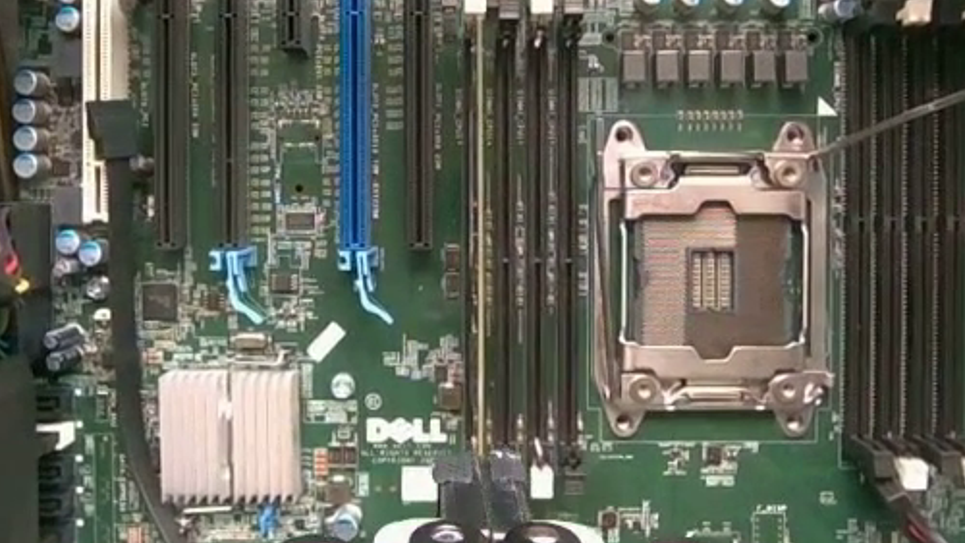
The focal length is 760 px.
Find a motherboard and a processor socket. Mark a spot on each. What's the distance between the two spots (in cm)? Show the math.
Motherboard: pixel (309, 33), depth ≈ 25.2 cm
Processor socket: pixel (709, 246), depth ≈ 24.7 cm
Offset across the image ≈ 14.8 cm
Depth offset = 25.2 - 24.7 = 0.5 cm
Straight-line distance = √(offset across the image² + depth offset²) = √(14.8² + 0.5²) = 14.8 cm
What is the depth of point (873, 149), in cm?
24.8
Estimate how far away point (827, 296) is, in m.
0.249
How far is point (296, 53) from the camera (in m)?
0.251
